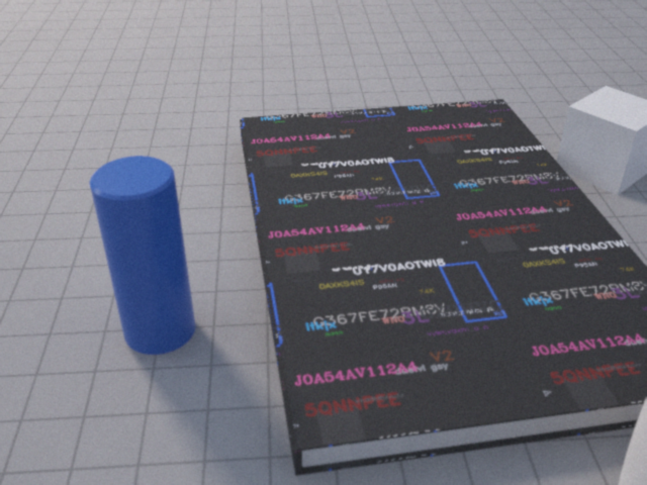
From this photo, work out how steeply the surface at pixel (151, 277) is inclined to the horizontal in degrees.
90

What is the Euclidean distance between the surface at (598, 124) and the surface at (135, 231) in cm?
21.9

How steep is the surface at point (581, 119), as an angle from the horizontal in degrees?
90

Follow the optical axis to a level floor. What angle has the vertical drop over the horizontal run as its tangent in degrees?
37

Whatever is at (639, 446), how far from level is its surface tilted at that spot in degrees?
89

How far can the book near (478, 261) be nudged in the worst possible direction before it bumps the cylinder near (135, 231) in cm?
2.7

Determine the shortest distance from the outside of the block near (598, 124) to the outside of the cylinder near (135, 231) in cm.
19.6

